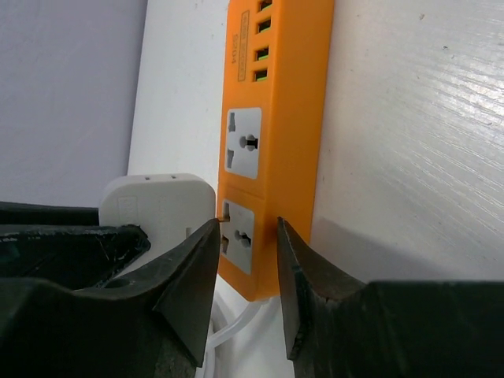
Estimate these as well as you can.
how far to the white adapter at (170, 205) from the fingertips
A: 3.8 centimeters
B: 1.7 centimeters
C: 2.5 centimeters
A
